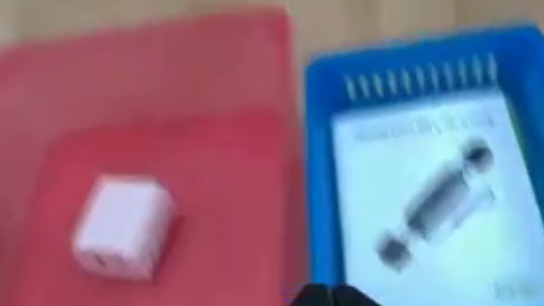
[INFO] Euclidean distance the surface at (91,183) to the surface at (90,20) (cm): 16.9
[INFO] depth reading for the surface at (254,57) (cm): 36.8
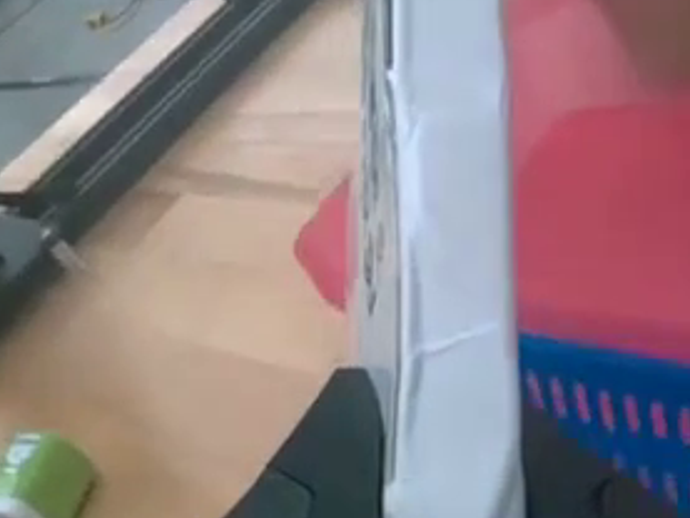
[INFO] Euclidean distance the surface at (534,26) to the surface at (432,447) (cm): 32.5
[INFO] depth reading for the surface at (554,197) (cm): 34.3
